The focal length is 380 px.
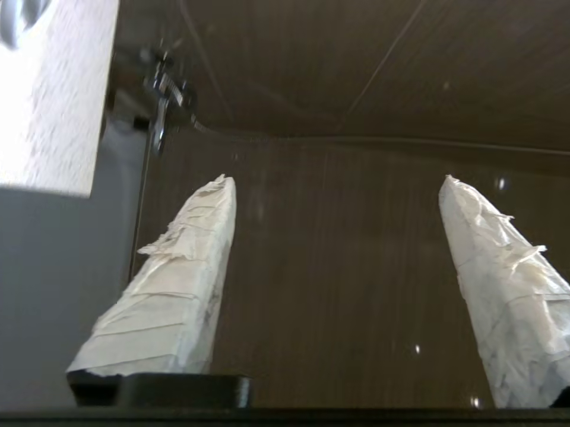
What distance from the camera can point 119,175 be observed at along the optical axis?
3.299 feet

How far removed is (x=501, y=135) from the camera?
34.86 inches

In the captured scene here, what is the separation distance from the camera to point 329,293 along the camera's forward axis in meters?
1.224

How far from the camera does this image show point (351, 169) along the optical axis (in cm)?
123.2

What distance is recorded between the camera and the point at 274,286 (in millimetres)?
1219

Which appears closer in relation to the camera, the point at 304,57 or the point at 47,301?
the point at 304,57

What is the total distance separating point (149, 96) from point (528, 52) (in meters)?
0.651

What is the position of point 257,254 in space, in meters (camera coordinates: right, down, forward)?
(-0.087, 0.128, 1.220)

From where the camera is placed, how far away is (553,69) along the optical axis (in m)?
0.542

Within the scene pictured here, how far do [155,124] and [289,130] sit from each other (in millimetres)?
431

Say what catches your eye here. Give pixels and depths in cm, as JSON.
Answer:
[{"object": "white block", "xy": [16, 89], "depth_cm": 24.0}]

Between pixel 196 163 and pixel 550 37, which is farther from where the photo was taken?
pixel 196 163

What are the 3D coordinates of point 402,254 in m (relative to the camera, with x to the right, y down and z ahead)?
(0.385, 0.135, 1.234)

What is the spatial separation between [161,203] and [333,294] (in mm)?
611

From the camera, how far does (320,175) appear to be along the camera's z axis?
1230 millimetres

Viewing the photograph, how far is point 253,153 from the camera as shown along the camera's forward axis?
1224mm

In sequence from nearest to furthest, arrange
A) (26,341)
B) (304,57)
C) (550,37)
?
(550,37), (304,57), (26,341)

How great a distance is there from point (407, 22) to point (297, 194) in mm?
775
